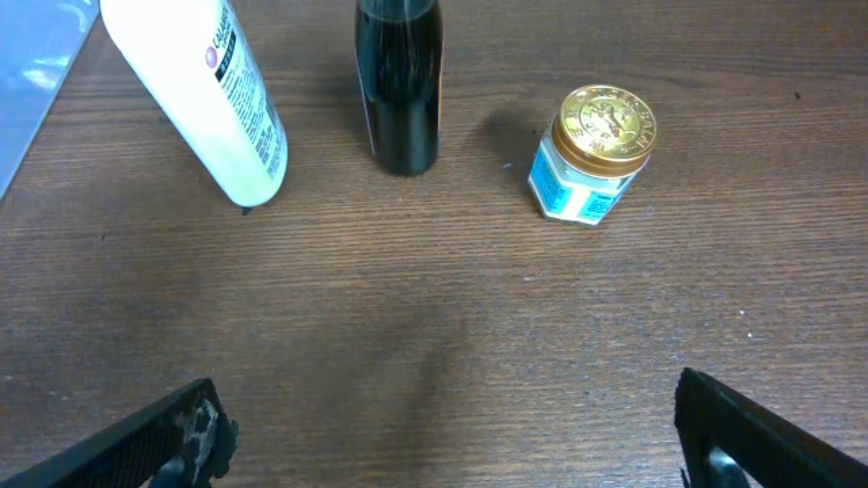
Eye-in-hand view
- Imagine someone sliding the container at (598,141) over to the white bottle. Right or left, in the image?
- left
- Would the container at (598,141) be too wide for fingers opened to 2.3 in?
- nope
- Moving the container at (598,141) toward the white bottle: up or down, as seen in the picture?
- up
